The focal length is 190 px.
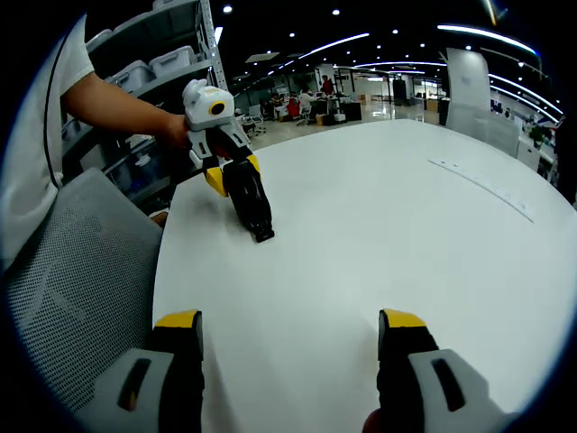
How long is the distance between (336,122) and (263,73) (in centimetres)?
301.1

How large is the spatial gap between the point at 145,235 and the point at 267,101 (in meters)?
6.19

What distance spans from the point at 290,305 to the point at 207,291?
0.09m

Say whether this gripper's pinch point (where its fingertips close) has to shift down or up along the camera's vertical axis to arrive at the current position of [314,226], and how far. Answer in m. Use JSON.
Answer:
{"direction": "up", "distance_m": 0.058}

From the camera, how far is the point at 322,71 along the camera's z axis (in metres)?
4.62

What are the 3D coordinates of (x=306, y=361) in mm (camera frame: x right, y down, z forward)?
(11, 103, 116)

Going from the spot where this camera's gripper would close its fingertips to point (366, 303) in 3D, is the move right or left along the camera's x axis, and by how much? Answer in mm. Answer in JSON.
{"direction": "right", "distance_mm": 60}

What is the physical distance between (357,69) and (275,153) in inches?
251.43

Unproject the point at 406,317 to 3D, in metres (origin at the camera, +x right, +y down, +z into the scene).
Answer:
(0.065, 0.053, 0.084)

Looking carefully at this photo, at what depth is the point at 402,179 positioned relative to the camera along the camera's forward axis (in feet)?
0.96

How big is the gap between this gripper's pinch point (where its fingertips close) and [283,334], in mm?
33

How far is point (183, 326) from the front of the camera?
0.08 m

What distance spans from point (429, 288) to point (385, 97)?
6597 millimetres

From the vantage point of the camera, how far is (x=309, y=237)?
22.4 cm

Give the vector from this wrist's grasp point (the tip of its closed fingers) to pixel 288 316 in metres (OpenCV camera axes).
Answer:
(-0.007, 0.018, 0.026)

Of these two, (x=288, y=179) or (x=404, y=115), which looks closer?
(x=288, y=179)

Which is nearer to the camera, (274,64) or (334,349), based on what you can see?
(334,349)

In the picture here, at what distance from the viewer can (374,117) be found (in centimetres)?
382.9

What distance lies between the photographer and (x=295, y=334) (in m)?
0.14

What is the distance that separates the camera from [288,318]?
149mm

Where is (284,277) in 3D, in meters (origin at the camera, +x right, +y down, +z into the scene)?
(-0.008, 0.054, 0.186)

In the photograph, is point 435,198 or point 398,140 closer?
point 435,198

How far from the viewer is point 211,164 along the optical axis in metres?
0.26

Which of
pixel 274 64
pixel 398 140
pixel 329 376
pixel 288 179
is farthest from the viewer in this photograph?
pixel 274 64

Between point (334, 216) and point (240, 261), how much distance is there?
133 millimetres

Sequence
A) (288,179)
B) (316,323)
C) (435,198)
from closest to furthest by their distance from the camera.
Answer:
(316,323) < (435,198) < (288,179)

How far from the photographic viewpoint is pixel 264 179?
1.263ft
